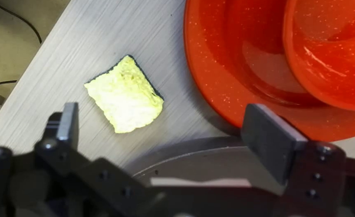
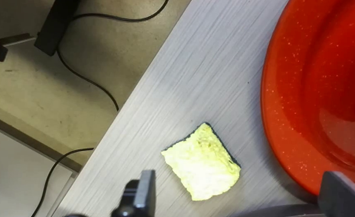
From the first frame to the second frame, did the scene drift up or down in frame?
down
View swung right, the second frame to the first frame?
yes
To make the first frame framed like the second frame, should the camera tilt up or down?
up
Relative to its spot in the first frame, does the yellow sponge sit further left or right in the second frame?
right
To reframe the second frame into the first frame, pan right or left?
right
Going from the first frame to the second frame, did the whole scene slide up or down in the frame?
down
